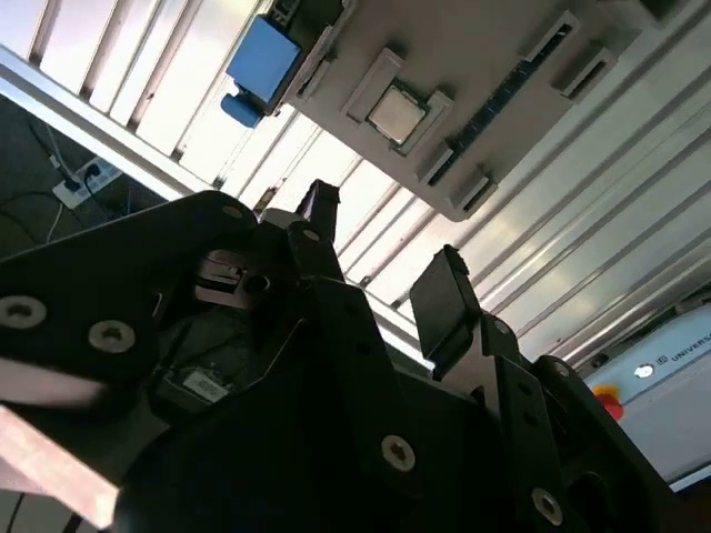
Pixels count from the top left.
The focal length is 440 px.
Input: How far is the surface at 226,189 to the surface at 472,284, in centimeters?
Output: 24.1 cm
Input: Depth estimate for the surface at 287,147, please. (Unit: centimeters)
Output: 35.8 cm
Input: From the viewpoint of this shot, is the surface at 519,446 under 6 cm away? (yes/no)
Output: No
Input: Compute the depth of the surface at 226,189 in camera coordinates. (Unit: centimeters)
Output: 37.9 cm
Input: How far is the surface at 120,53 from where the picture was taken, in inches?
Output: 12.9 in
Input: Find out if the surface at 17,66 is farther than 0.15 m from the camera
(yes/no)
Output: Yes
